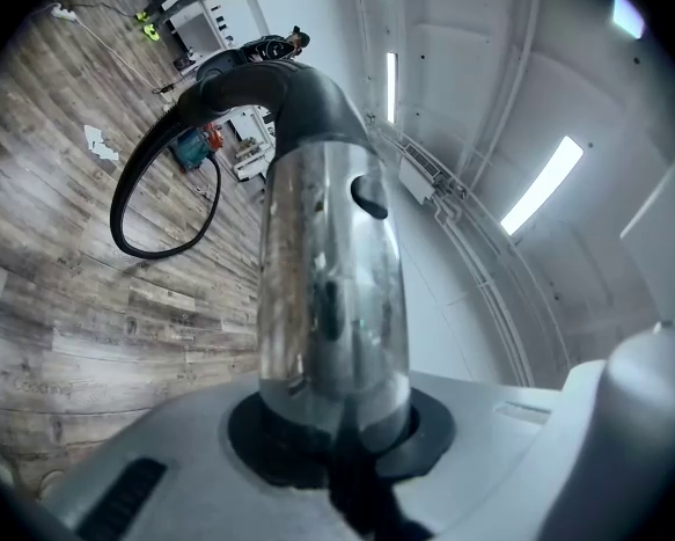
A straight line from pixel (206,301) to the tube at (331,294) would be 1.29m long.
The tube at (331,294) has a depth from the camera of 0.06m.
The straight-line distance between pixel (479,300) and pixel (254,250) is 3.47m.
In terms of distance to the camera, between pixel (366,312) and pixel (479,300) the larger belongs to pixel (479,300).
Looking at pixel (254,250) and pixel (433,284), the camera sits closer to pixel (254,250).
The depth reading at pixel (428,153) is 2.32m.
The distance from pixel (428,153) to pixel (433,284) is 2.11m.
